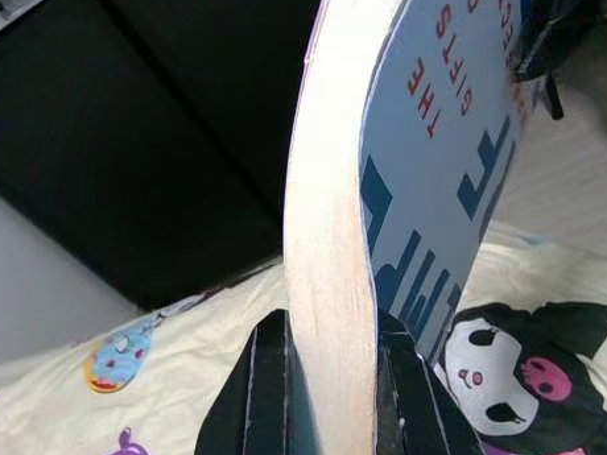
<question>what is distance of point (479, 379) to the camera
Give it in cm.</question>
<answer>44.9 cm.</answer>
<question>what is distance of point (429, 412) to the camera
Give it in cm.</question>
<answer>7.7 cm.</answer>
<question>Which is closer: point (329, 263), point (38, 414)?</question>
<answer>Point (329, 263).</answer>
<question>Which sits further from the lens, point (341, 331) or point (594, 363)?</question>
<answer>Point (594, 363).</answer>
<question>How far back from the lens is point (346, 157)? Give it in cm.</question>
<answer>9.1 cm.</answer>
<question>Tell me how far it is between point (329, 263) and point (38, 414). Give it in cm.</question>
<answer>76.4 cm.</answer>
<question>Between point (341, 331) and point (594, 363), how far is it? Give it in cm.</question>
<answer>43.8 cm.</answer>
